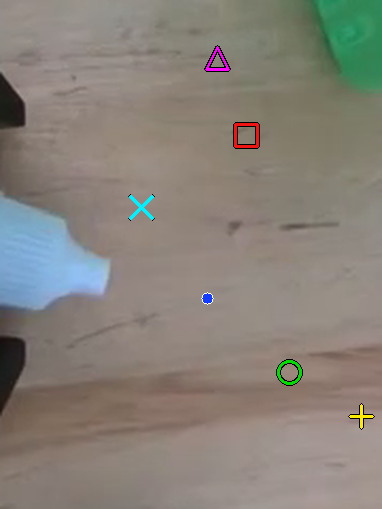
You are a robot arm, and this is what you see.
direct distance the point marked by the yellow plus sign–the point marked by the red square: 5 centimeters.
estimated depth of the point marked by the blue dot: 12 centimeters.
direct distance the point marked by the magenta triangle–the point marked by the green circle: 6 centimeters.
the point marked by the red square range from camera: 12 centimeters.
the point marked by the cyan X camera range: 12 centimeters.
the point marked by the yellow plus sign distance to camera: 13 centimeters.
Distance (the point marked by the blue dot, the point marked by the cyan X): 2 centimeters.
